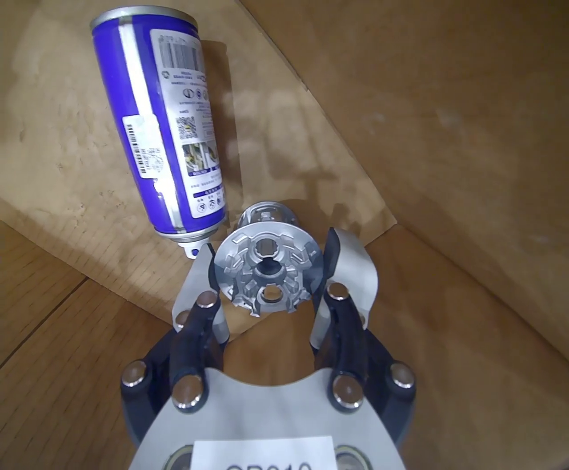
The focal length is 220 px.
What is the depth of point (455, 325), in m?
0.10
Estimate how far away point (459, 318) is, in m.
0.10
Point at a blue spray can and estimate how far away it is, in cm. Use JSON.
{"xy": [164, 119], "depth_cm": 9.2}
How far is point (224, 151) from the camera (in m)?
0.14
